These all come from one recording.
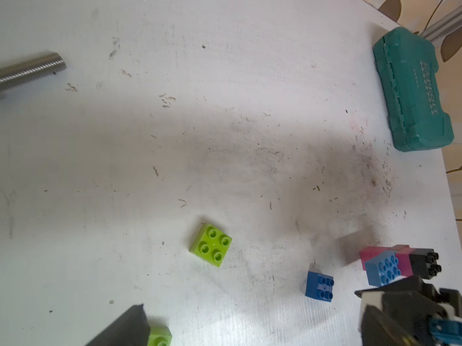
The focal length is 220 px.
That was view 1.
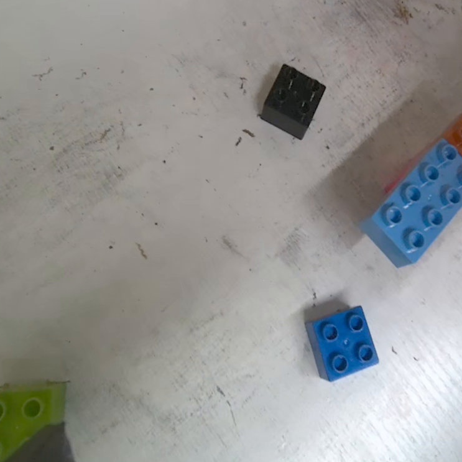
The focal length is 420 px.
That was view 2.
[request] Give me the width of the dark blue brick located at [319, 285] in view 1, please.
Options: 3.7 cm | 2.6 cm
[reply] 3.7 cm
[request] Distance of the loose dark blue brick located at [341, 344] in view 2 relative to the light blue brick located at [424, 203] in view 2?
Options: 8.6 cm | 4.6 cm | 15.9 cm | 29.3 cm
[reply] 8.6 cm
